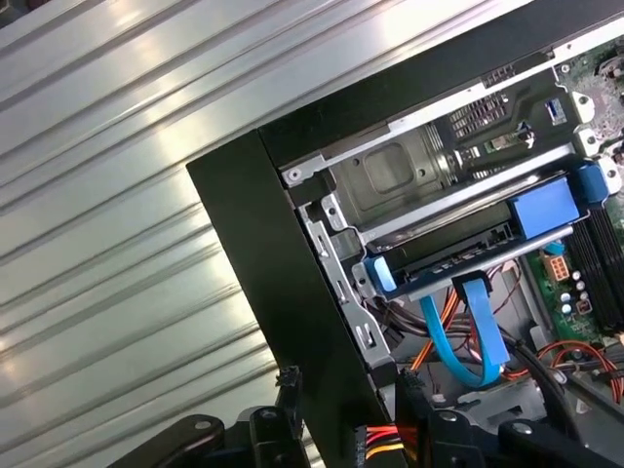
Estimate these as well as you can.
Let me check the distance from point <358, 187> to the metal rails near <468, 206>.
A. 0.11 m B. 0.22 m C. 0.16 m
C. 0.16 m

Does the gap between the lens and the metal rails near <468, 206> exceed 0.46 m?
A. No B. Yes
A. No

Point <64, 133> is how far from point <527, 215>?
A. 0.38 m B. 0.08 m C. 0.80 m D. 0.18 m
A. 0.38 m

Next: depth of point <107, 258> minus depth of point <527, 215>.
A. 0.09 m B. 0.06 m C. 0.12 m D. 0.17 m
D. 0.17 m

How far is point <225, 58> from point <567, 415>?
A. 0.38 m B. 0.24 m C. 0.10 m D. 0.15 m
A. 0.38 m

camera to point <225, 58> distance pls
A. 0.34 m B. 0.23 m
A. 0.34 m

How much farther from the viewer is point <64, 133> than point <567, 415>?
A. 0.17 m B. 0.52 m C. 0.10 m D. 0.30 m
C. 0.10 m

